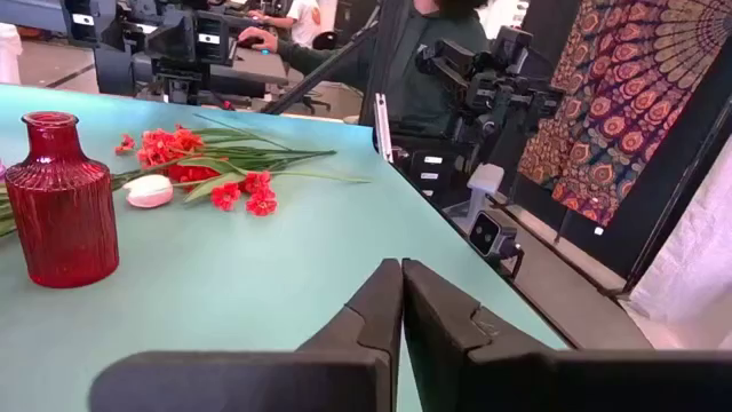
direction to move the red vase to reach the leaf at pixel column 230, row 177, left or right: right
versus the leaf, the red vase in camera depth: closer
